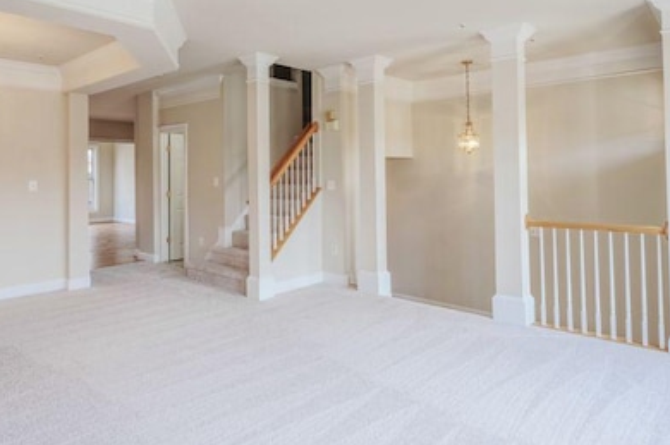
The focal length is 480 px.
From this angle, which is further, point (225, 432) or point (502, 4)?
point (502, 4)

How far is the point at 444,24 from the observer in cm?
422

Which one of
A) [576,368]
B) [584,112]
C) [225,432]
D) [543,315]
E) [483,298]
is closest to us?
[225,432]

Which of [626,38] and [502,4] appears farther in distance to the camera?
[626,38]

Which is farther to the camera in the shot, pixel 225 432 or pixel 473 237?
pixel 473 237

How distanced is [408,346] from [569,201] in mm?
3168

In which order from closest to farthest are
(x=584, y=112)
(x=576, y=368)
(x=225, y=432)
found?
(x=225, y=432)
(x=576, y=368)
(x=584, y=112)

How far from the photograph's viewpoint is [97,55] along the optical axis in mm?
4509

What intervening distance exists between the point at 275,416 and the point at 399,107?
495 centimetres

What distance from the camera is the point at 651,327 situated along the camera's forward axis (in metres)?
5.66

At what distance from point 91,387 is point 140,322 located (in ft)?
4.38

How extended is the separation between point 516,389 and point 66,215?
4928 mm

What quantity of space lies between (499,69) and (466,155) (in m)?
2.23

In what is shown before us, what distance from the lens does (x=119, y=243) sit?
9.19 m

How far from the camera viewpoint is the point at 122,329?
13.4 feet

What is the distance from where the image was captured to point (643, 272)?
4168 millimetres

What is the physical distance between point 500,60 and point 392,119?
7.40ft

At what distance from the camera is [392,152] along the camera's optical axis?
6668mm

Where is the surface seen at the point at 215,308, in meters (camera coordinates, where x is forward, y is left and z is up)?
(4.81, 1.22, -0.85)

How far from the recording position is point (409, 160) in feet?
23.5

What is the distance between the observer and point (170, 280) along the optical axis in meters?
5.95

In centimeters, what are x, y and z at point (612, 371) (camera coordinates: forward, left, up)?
(368, -180, -96)

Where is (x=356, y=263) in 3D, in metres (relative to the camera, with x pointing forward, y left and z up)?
(5.89, -0.21, -0.46)
